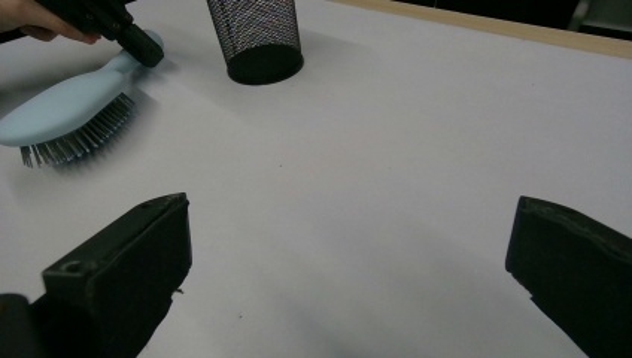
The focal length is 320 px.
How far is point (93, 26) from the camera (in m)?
0.309
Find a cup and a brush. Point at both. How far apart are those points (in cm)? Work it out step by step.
Cup: pixel (255, 23), depth ≈ 28.7 cm
Brush: pixel (69, 120), depth ≈ 25.6 cm
Gap across the image ≈ 17.0 cm
Depth gap = 28.7 − 25.6 = 3.1 cm
Distance = √(gap across the image² + depth gap²) = √(17.0² + 3.1²) = 17.3 cm
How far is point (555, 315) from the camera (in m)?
0.075
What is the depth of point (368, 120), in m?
0.264
